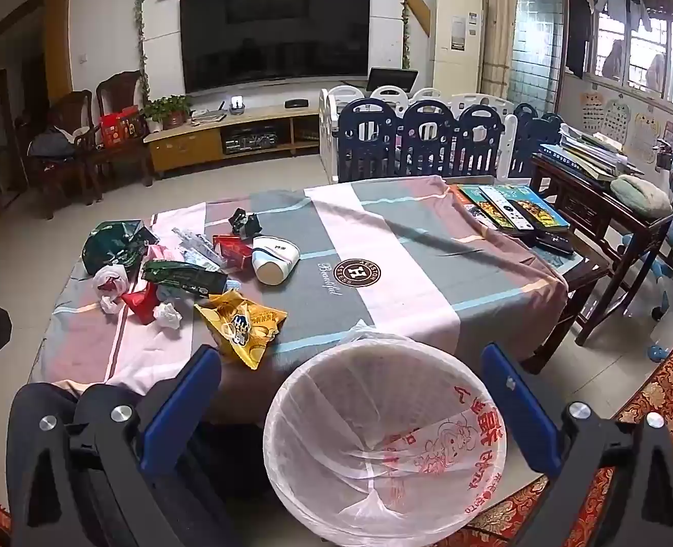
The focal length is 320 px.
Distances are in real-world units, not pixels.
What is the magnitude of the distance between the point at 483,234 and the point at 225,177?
203.5cm

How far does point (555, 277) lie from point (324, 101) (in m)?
1.840

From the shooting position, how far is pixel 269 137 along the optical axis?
91.23 inches

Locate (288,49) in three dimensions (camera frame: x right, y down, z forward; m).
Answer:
(-0.440, -1.890, 2.165)

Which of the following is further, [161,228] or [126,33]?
[126,33]

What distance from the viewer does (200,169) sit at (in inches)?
92.77

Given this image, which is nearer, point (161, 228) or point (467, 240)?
point (467, 240)

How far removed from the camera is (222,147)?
2.239 m

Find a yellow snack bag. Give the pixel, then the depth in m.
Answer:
(242,326), 0.388 m

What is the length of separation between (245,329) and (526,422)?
1.157 ft

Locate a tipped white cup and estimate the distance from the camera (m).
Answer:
(275,257), 0.532 m

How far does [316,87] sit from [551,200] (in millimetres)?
2249

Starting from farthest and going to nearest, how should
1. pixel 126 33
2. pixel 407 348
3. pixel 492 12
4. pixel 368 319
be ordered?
pixel 492 12 → pixel 126 33 → pixel 368 319 → pixel 407 348

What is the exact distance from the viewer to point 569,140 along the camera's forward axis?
0.790m

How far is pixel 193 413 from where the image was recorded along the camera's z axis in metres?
0.097

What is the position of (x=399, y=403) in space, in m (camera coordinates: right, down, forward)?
(0.095, 0.204, 0.457)

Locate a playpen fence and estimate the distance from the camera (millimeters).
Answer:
[423,140], 1687 millimeters

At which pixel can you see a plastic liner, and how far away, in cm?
(383, 435), 48.5 cm

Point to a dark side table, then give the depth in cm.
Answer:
[607,200], 66.9 cm

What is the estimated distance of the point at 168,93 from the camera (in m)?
2.149

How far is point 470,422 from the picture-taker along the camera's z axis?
35.0 cm

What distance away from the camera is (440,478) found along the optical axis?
0.353 metres
